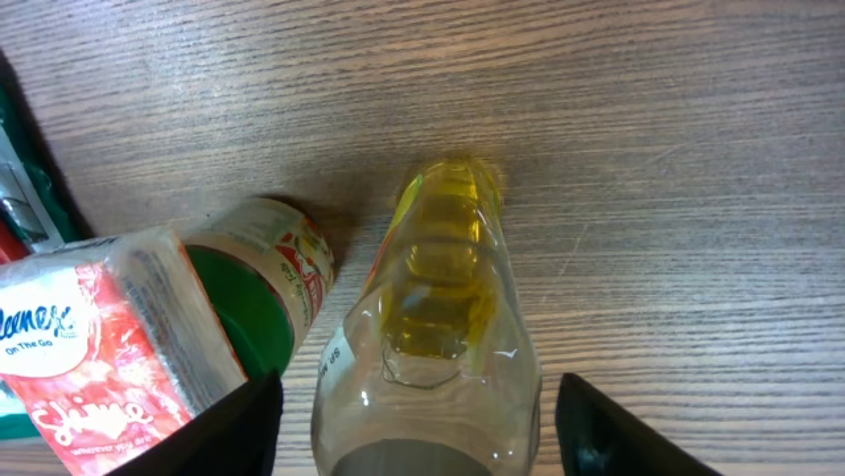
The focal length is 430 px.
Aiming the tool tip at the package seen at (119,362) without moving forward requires 7.3 centimeters left and 0.0 centimeters up.
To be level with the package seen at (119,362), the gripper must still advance 0.9 centimeters.
